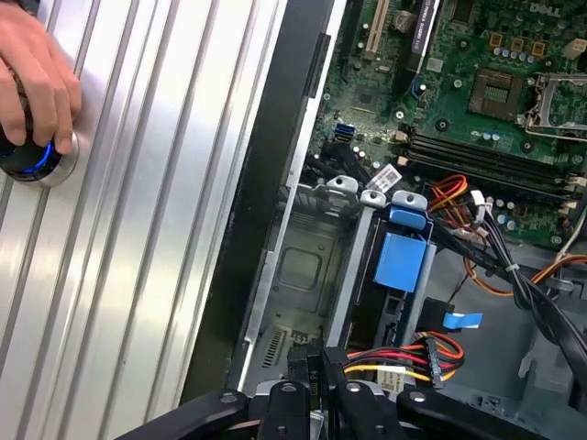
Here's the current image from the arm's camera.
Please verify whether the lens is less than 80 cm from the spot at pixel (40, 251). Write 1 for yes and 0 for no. 1
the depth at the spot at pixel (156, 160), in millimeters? 353 mm
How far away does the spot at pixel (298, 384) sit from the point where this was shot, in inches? 4.5 in
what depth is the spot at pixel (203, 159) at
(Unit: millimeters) 350 mm
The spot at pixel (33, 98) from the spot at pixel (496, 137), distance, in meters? 0.389 m
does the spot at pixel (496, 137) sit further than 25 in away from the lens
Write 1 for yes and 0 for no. 0
